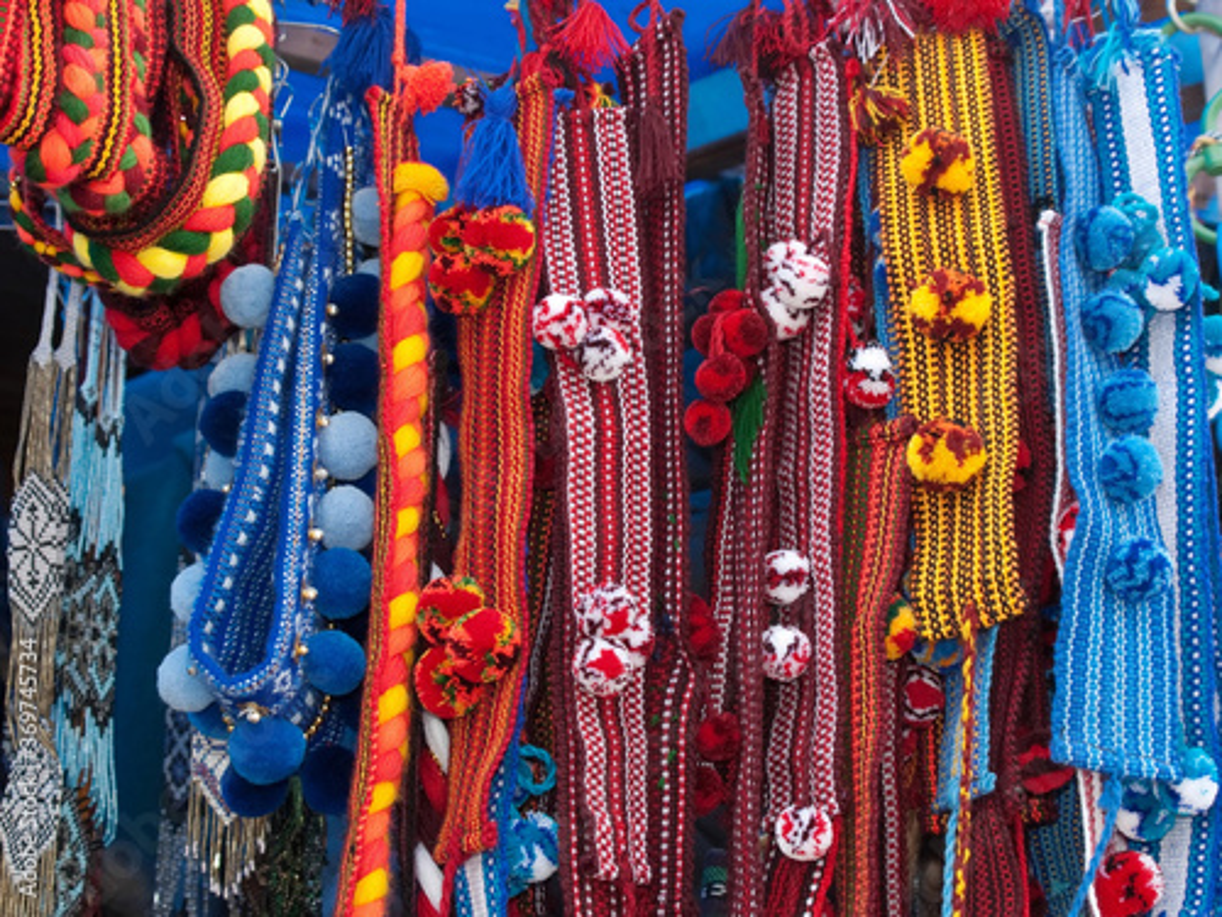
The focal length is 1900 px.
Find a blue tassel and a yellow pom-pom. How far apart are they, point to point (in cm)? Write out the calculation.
Blue tassel: at (494, 157), depth: about 107.2 cm
Yellow pom-pom: at (947, 456), depth: about 106.5 cm
Difference across the image: about 30.5 cm
Depth difference = 107.2 - 106.5 = 0.7 cm
Straight-line distance = sqrt(difference across the image^2 + depth difference^2) = sqrt(30.5^2 + 0.7^2) = 30.5 cm
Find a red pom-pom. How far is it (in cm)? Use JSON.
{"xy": [499, 240], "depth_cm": 105.5}
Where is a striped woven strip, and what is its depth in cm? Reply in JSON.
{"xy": [497, 495], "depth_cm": 106.2}
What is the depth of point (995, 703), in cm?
108.3
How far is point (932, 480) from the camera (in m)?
1.072
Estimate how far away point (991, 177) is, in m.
1.145
